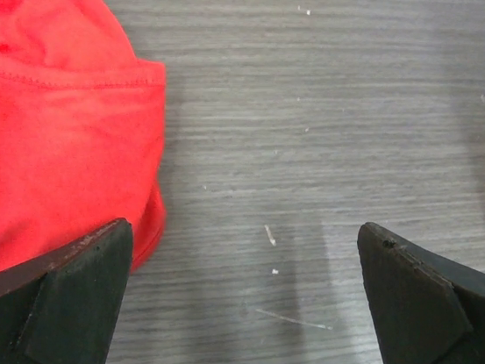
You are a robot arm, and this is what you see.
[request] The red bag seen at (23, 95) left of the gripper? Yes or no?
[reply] Yes
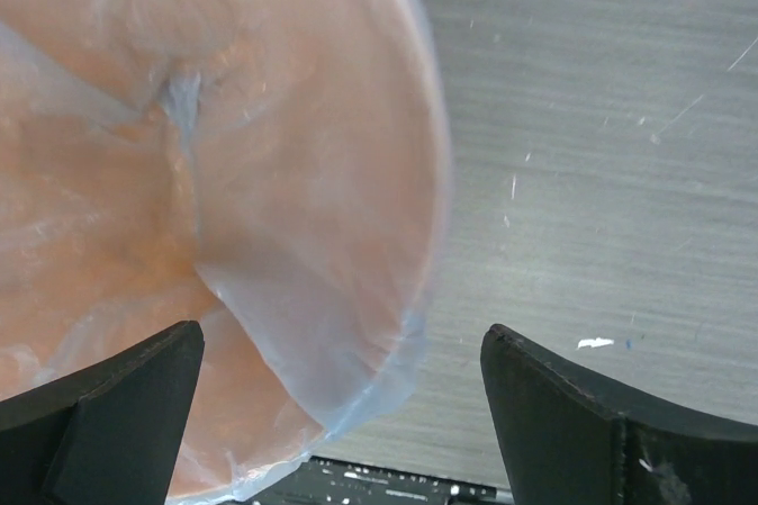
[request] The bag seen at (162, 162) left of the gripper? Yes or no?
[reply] Yes
